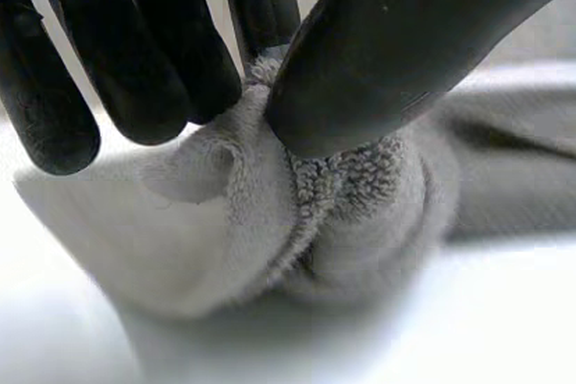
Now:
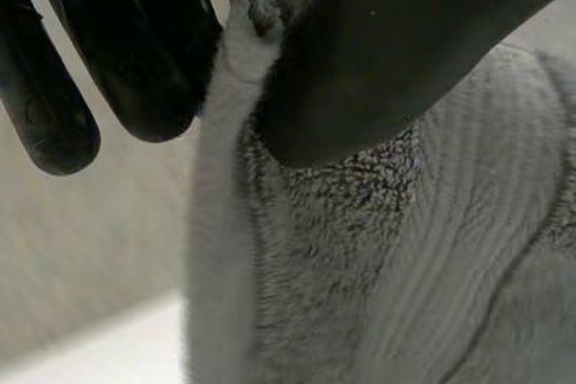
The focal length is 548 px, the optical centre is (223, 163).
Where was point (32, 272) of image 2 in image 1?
out of view
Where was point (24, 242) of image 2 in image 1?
out of view
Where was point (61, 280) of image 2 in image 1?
out of view
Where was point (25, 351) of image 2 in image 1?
out of view
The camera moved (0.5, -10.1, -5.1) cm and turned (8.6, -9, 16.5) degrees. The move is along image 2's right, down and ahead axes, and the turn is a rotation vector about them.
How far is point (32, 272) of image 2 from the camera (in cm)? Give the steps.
Same point in image 1: out of view, so can't triangulate
Depth by eye ~ 64.6 cm
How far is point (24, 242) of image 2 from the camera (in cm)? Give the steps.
Same point in image 1: out of view, so can't triangulate
Depth by eye ~ 64.2 cm
